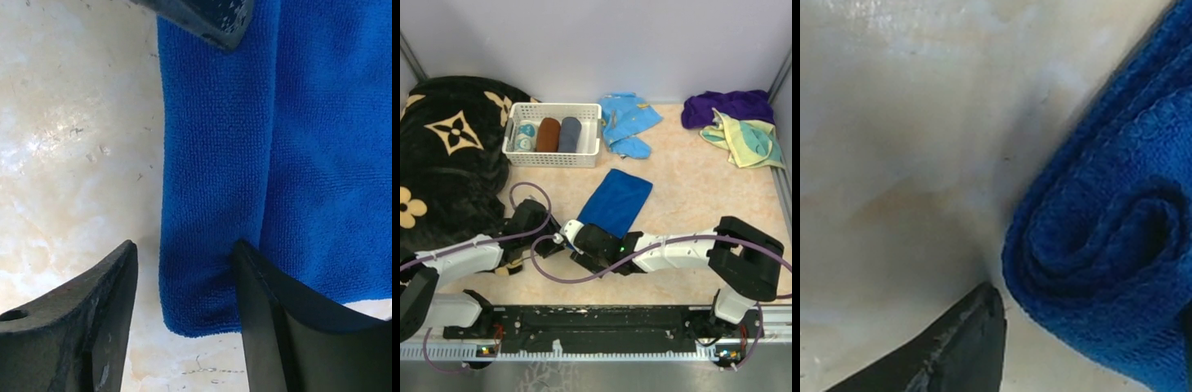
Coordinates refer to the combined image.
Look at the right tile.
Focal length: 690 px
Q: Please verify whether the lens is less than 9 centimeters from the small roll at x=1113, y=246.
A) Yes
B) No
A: B
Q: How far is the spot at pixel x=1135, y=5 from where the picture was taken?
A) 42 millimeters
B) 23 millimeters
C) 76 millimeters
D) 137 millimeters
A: D
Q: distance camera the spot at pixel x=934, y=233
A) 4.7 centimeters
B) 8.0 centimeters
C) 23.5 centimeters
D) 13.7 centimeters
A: D
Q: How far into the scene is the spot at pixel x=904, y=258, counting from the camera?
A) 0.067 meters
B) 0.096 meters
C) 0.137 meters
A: C
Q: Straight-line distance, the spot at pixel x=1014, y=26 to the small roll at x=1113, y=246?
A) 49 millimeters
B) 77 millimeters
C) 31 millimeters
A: A
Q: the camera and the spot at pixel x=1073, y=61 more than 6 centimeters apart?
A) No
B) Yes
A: B
